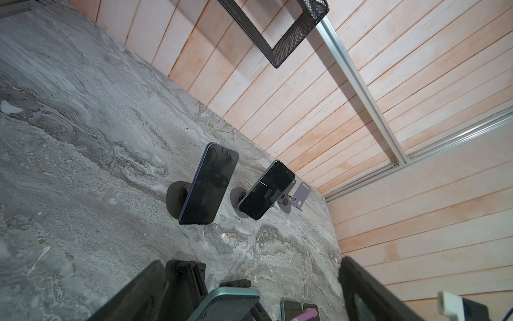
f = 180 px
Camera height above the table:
32.9 cm.
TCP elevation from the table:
25.2 cm.
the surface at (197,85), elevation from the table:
2.7 cm.
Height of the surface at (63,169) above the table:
0.0 cm.
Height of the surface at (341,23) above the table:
39.7 cm.
